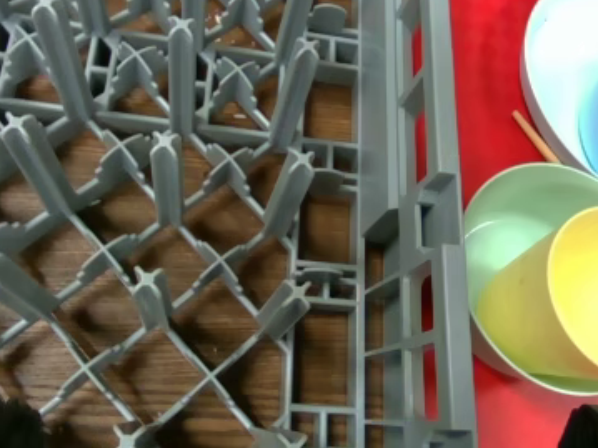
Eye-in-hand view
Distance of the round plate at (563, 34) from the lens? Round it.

38 cm

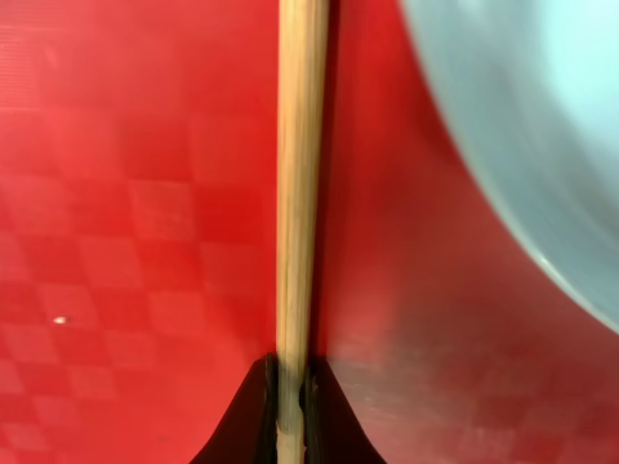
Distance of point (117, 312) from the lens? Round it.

9 cm

